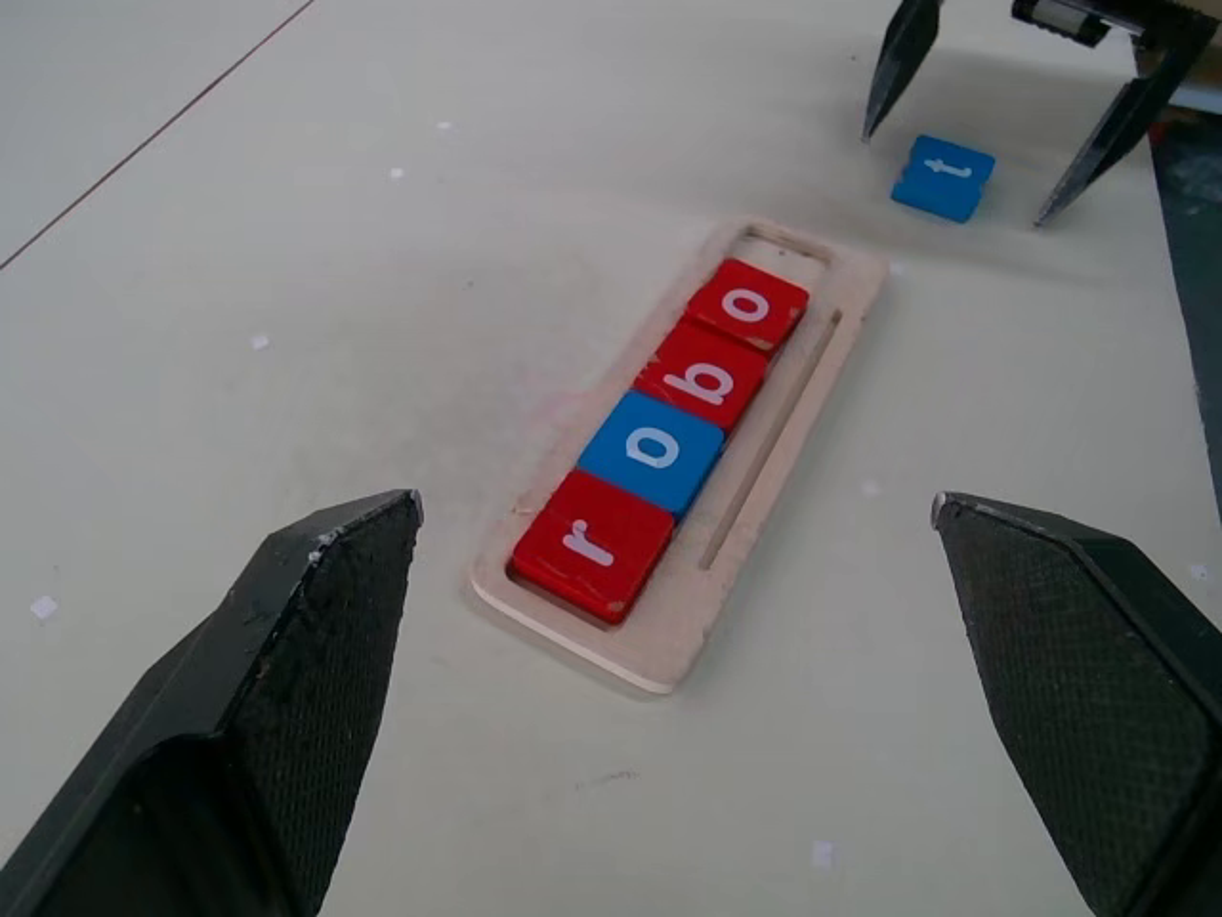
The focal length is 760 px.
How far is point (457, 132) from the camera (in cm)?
29.2
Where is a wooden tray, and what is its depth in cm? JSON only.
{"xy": [652, 650], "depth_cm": 17.6}
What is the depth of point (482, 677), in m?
0.174
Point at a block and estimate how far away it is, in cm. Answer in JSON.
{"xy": [652, 449], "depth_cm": 20.4}
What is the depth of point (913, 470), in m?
0.213
